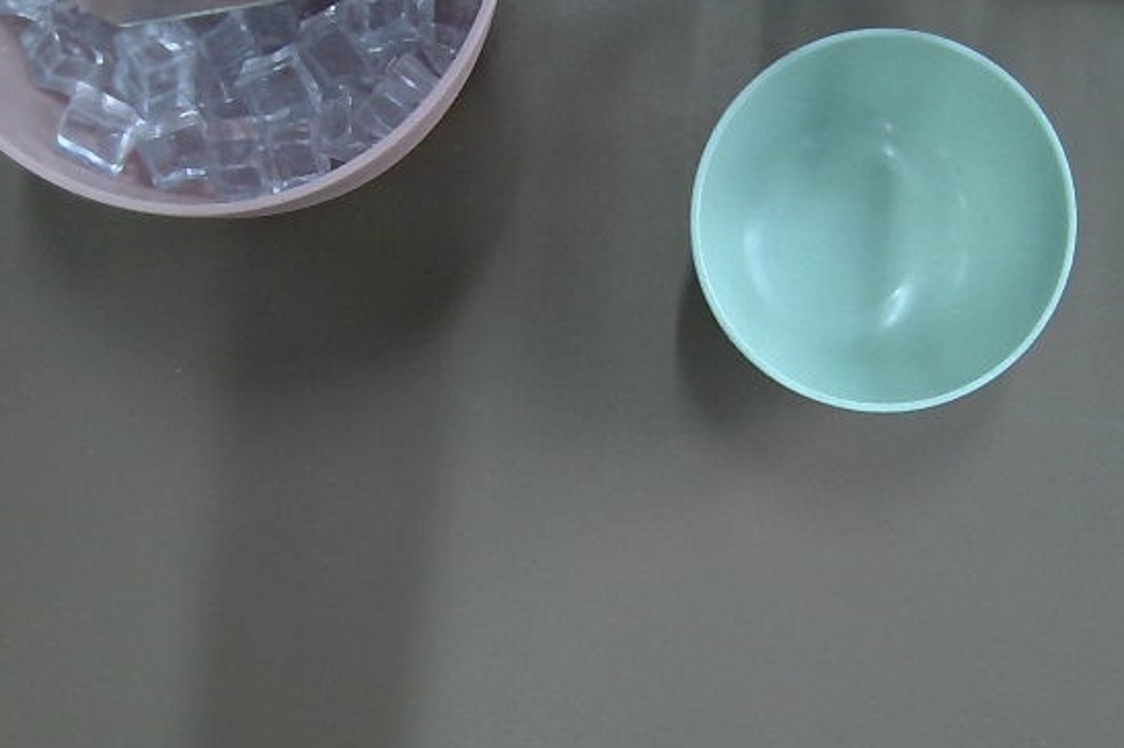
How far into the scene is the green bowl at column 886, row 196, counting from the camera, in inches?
It's 15.2 in away.

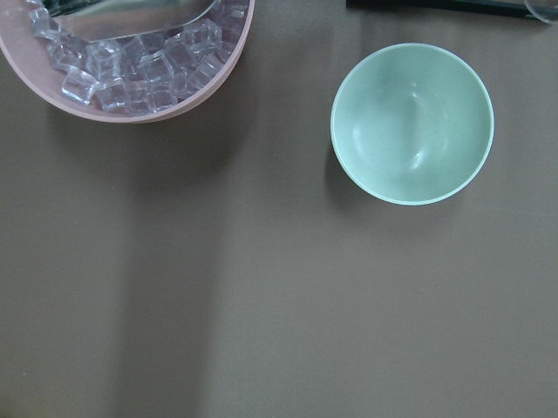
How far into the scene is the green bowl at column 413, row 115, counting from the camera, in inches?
It's 15.3 in away.

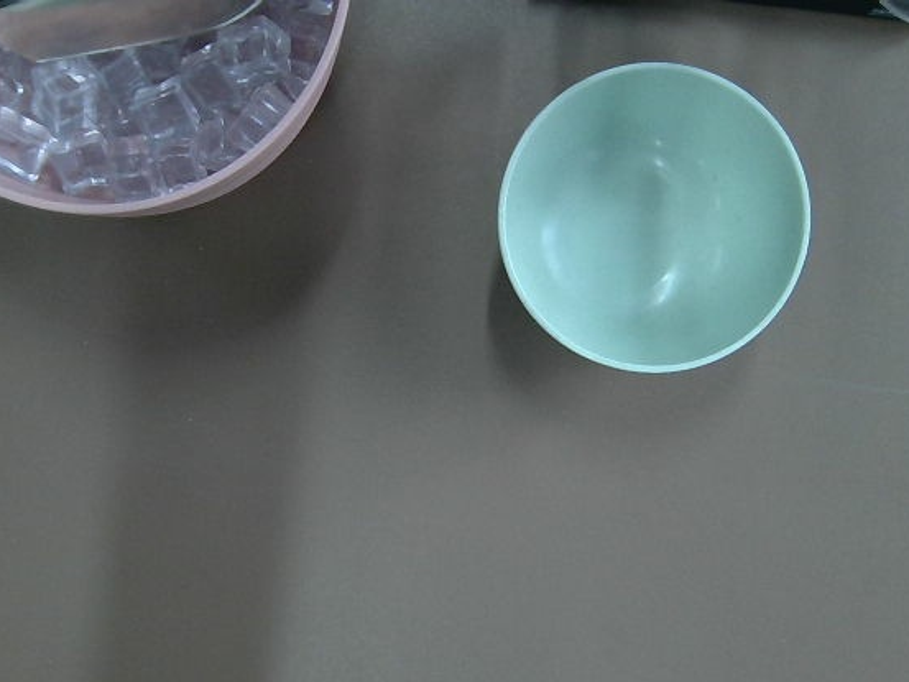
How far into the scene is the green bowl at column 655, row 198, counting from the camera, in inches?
It's 15.1 in away.

